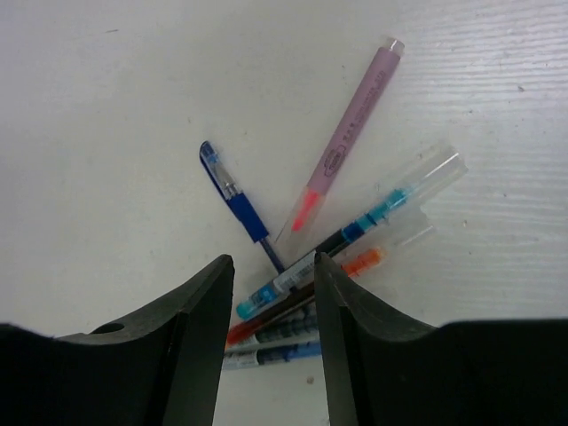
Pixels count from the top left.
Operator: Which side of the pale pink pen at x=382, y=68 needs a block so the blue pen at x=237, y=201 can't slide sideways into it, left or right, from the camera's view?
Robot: left
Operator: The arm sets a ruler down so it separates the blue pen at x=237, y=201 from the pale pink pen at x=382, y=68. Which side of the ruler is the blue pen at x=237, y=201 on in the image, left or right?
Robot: left
